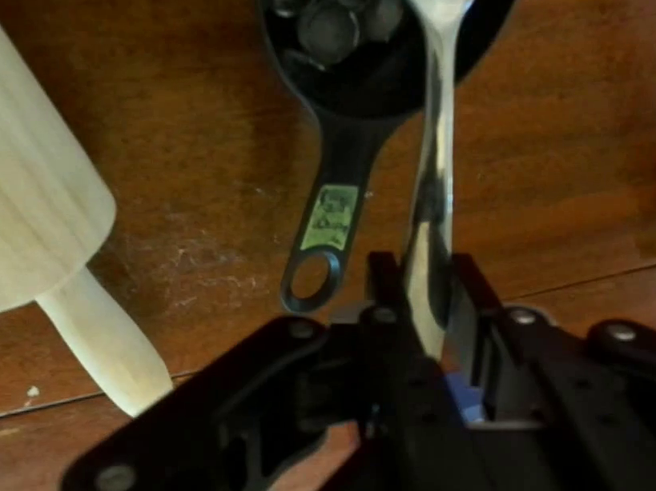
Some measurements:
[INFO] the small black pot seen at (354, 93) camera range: 184 millimetres.
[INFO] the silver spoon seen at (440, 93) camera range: 157 millimetres.
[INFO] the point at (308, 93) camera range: 175 millimetres.
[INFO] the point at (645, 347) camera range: 118 millimetres.
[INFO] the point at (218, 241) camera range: 237 millimetres.
